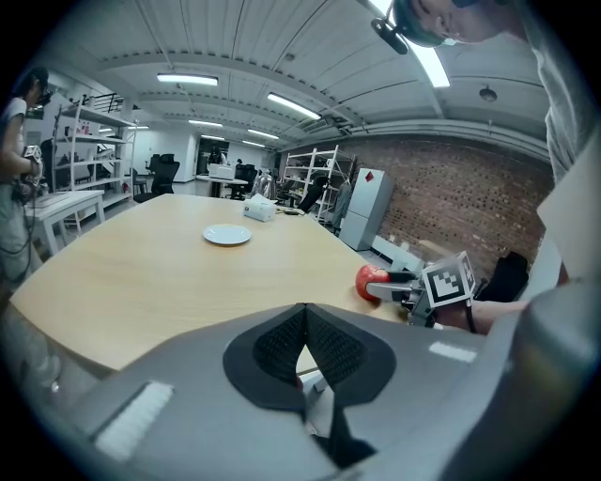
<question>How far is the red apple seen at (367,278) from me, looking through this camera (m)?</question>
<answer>Roughly 0.30 metres.</answer>
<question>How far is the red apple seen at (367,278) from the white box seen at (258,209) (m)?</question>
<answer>Roughly 0.52 metres.</answer>
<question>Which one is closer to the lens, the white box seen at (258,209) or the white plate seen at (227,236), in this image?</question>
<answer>The white plate.</answer>
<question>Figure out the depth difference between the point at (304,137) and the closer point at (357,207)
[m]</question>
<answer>Roughly 2.23 metres.</answer>
